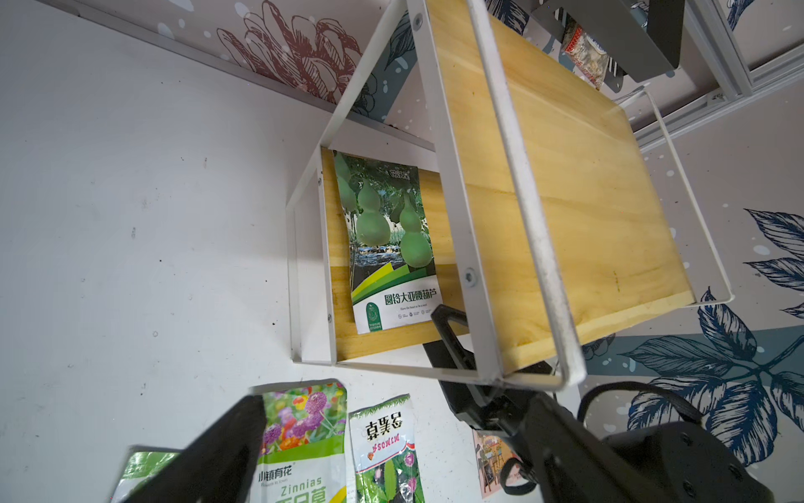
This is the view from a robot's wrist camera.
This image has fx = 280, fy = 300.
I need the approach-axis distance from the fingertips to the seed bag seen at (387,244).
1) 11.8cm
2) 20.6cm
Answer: 2)
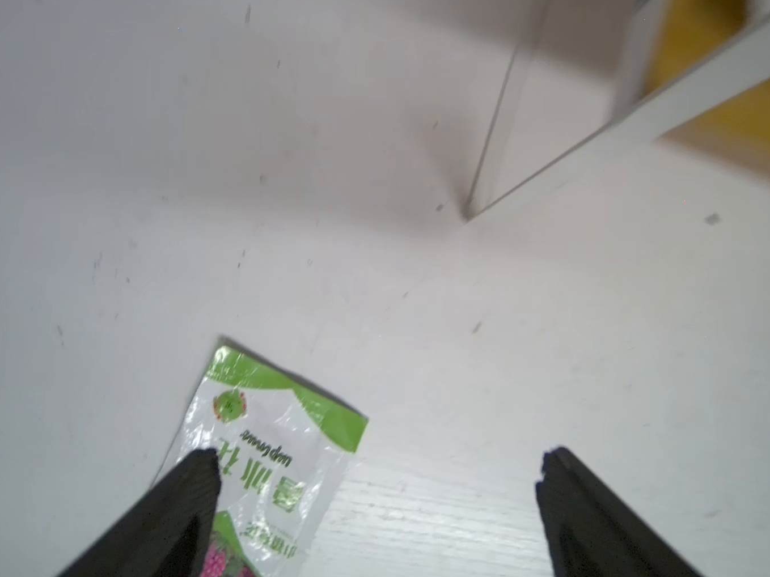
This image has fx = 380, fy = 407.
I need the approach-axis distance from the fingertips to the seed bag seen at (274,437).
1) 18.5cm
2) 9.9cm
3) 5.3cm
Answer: 2)
